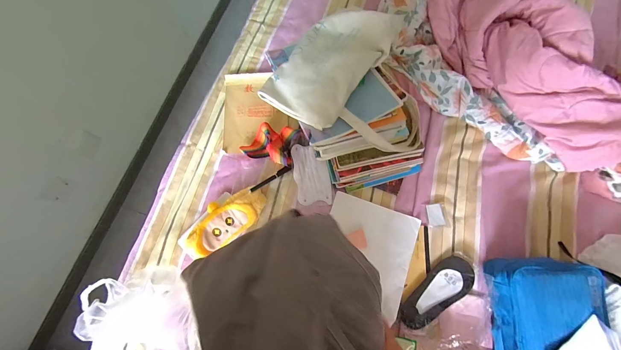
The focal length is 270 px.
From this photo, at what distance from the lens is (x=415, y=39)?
804 millimetres

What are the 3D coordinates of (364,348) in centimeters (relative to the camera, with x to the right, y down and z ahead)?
(6.3, 20.4, 31.4)

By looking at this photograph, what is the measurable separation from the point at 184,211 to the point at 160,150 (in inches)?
35.68

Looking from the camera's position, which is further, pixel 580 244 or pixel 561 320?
pixel 580 244

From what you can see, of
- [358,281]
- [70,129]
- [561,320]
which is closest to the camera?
[358,281]

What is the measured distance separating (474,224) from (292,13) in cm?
83.8

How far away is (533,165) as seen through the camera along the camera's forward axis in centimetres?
71.6

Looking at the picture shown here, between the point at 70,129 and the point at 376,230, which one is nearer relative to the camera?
the point at 376,230

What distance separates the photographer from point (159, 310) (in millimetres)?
599

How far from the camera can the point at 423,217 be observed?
674mm

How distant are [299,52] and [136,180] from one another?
47.06 inches

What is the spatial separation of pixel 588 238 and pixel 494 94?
431 mm

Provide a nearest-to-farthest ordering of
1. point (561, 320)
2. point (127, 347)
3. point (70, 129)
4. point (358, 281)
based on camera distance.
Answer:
point (358, 281) < point (561, 320) < point (127, 347) < point (70, 129)

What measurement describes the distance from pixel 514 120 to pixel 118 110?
1.354m

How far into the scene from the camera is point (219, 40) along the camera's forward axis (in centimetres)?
161.4

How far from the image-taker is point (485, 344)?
1.968ft

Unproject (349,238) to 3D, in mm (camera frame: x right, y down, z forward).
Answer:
(97, 157, 660)

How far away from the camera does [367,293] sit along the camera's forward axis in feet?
1.082

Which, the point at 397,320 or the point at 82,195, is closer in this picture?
the point at 397,320

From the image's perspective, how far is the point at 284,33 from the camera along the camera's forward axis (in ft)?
2.818

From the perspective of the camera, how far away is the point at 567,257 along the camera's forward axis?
634 millimetres

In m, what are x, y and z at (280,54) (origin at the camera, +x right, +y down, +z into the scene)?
(-0.075, -0.303, 0.673)

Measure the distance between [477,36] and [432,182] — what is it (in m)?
0.417
